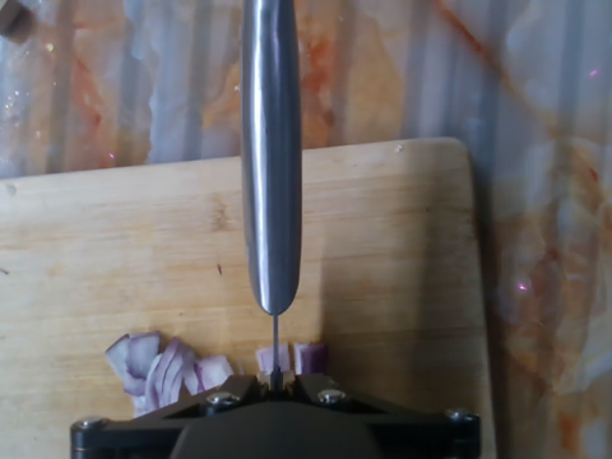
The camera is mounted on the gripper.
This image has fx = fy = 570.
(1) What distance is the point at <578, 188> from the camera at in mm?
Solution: Around 310 mm.
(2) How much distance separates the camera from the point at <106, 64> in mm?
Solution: Around 327 mm.
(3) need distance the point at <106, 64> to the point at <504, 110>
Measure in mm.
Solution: Around 223 mm.
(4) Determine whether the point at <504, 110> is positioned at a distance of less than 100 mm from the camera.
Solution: Nope.
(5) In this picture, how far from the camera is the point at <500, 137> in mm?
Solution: Around 312 mm.
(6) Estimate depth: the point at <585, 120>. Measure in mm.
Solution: Around 309 mm.
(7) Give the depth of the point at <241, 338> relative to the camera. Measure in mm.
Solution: Around 305 mm.
